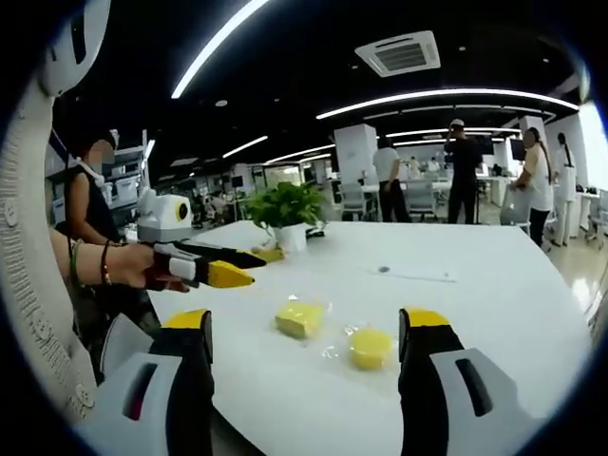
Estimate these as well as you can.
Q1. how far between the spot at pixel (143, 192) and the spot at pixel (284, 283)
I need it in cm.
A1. 52.4 cm

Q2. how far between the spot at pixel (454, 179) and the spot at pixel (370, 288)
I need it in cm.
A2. 259.0 cm

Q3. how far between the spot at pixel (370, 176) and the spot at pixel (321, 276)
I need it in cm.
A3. 514.5 cm

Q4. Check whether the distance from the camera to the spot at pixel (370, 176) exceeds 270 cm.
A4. yes

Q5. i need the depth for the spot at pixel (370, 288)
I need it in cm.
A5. 53.1 cm

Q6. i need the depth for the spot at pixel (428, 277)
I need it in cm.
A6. 50.4 cm

